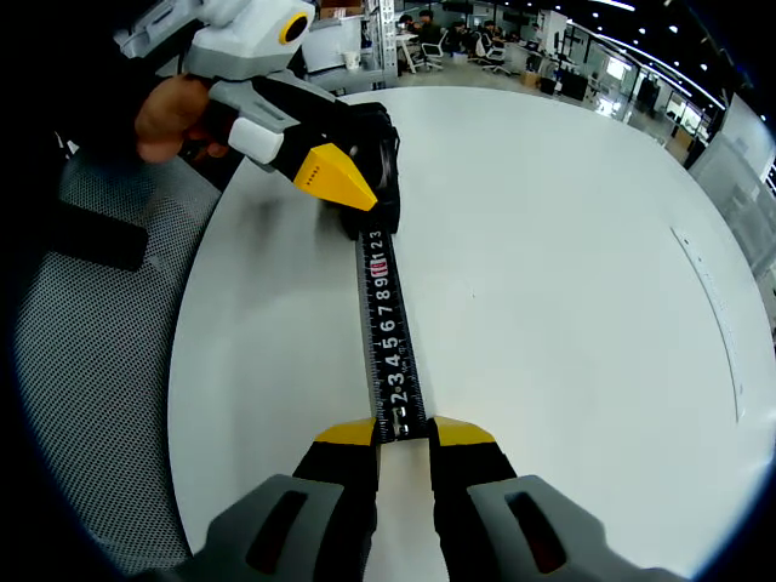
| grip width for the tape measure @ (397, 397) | 2.5 cm |
